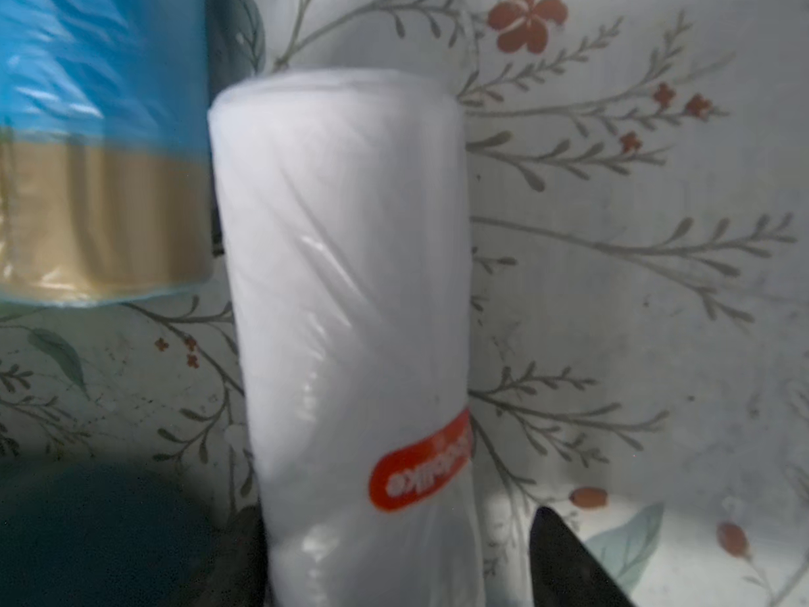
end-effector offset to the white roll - 0.4 inches to the left, 3.0 inches up and 0.2 inches forward
